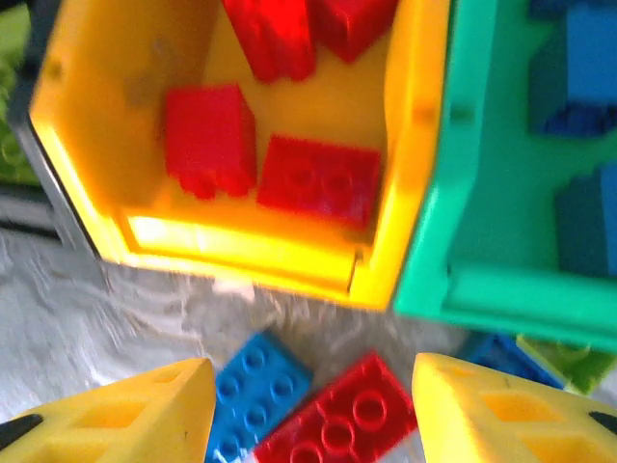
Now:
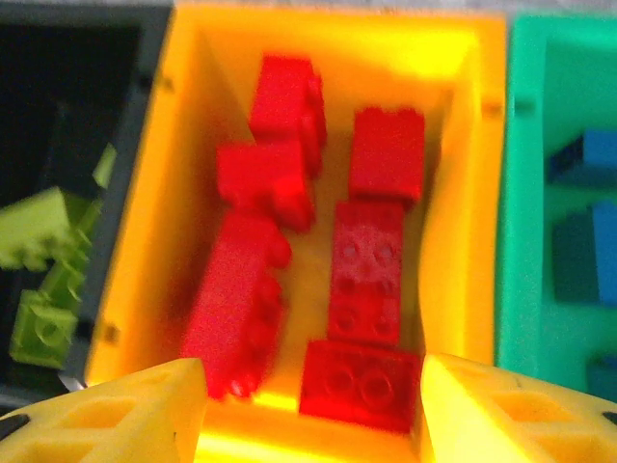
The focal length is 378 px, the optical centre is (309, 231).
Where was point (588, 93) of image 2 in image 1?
out of view
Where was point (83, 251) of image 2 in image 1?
hidden
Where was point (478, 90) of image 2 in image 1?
out of view
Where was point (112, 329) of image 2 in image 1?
[59, 66]
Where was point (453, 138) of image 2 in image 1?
out of view
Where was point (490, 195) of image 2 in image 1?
out of view
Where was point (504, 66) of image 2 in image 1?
out of view
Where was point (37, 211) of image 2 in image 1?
[1, 26]
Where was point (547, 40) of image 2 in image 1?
out of view
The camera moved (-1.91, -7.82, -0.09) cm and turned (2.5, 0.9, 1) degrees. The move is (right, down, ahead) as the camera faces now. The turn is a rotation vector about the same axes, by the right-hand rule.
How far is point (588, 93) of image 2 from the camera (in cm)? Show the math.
Match in image 1: out of view, so can't triangulate
Depth by eye ≈ 13.8 cm
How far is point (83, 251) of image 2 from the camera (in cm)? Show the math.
Match in image 1: hidden, so can't triangulate
Depth by eye ≈ 17.3 cm
